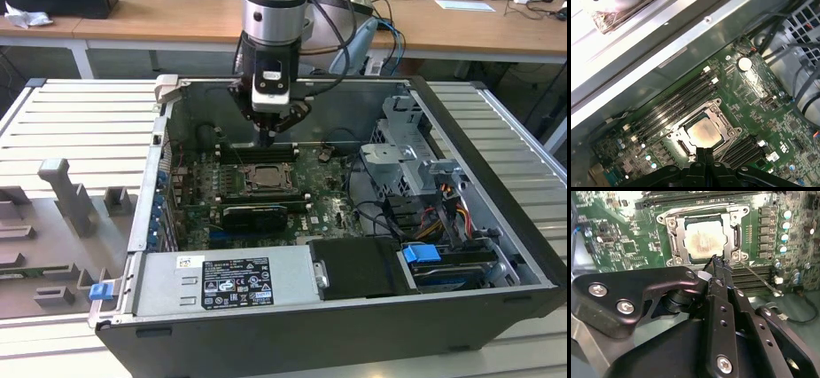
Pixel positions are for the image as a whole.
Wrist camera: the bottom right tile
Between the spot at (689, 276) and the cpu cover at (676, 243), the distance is 124 millimeters.
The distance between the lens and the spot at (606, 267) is 252 millimeters.
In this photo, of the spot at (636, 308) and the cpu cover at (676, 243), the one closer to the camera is the spot at (636, 308).
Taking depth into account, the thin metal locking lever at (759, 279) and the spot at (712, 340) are 198 millimeters apart.
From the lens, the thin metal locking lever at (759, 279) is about 250 millimeters away.
